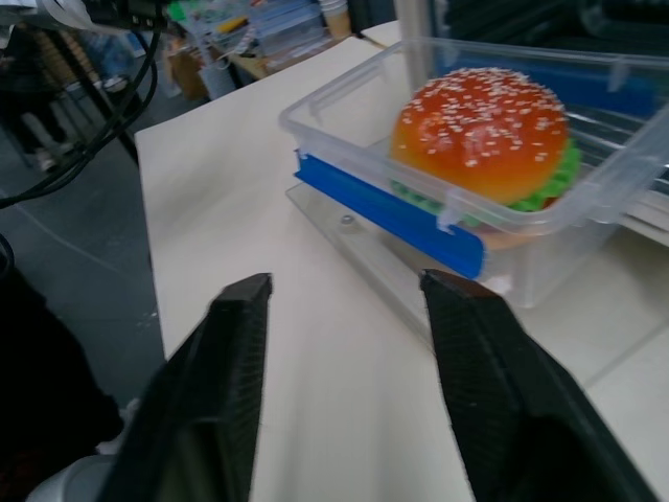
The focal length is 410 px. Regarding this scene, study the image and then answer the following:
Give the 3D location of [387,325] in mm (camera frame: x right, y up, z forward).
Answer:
(35, -46, 248)

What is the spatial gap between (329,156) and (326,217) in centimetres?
9.8

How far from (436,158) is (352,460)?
15.2 centimetres

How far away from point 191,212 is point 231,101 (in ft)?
0.92

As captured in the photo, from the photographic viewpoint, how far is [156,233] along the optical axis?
40.9cm

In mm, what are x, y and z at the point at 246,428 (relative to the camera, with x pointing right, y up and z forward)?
(-13, -29, 67)

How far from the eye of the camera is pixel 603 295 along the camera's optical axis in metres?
0.22

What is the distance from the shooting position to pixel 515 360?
6.2 centimetres

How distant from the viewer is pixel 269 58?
1.10 m

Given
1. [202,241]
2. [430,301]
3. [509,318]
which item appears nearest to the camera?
[509,318]

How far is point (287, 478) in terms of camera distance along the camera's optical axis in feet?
0.67

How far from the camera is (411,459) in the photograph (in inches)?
7.51

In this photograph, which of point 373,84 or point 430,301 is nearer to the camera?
point 430,301

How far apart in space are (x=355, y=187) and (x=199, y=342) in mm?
185

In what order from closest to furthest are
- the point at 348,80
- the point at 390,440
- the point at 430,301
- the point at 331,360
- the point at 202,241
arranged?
the point at 430,301, the point at 390,440, the point at 331,360, the point at 348,80, the point at 202,241

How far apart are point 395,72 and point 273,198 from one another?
15.5 cm

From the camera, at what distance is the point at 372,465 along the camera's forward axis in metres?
0.19

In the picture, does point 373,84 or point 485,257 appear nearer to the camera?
point 485,257

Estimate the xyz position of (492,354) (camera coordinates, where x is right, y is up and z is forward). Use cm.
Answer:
(2.5, -1.6, 6.4)

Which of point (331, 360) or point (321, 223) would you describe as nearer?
point (331, 360)

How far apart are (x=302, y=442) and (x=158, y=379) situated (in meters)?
0.17

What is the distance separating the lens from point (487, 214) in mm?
168

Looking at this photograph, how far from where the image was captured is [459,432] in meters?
0.07
